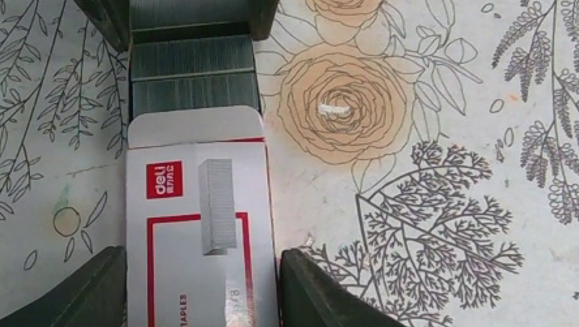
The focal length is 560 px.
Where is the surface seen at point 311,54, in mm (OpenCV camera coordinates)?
(6, -34, 178)

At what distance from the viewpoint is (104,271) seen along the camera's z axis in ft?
0.371

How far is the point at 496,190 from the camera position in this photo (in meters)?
0.169

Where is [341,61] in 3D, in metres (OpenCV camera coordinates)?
(0.015, -0.031, 0.178)

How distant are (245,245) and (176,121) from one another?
0.128 feet

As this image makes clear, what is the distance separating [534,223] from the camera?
16.7 centimetres

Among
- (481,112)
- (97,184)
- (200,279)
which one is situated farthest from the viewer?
(481,112)

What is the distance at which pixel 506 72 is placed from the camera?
0.183 metres

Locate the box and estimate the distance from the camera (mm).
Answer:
(198, 177), 145 mm

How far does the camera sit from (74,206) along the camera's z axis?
0.506 ft

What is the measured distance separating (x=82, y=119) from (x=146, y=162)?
0.032 meters

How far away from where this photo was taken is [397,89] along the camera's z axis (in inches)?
6.98

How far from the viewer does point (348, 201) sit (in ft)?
0.537

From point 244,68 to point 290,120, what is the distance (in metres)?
0.021

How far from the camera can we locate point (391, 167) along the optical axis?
168 millimetres

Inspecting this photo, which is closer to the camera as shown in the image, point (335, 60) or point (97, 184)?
point (97, 184)

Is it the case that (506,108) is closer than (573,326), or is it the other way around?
(573,326)
